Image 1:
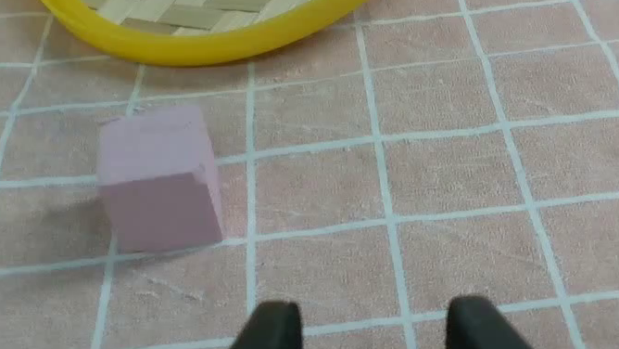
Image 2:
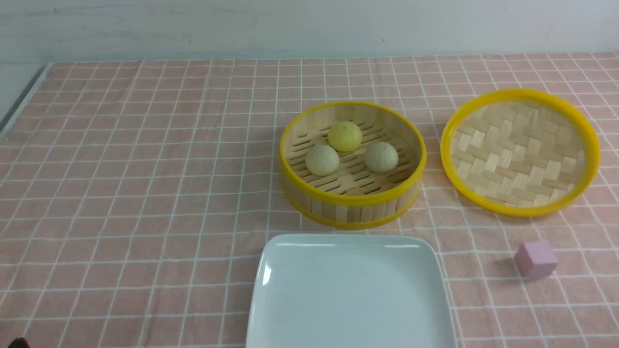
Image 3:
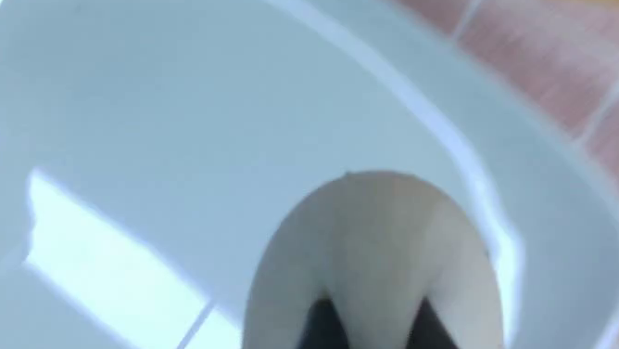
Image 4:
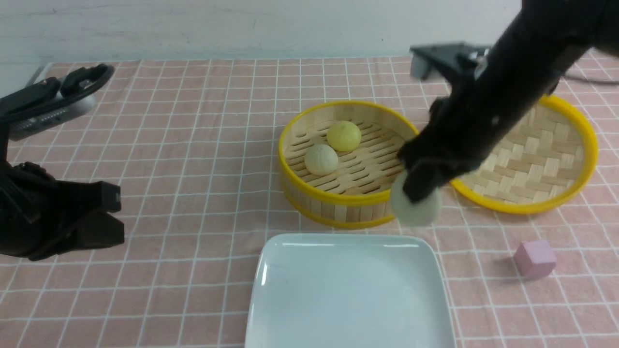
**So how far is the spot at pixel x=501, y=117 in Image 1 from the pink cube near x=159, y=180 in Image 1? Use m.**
0.134 m

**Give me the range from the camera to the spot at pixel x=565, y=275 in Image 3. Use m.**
0.240 m

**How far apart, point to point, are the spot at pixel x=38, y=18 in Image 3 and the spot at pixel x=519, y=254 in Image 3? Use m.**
0.174 m

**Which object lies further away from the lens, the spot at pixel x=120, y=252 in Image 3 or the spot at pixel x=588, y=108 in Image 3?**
the spot at pixel x=120, y=252 in Image 3

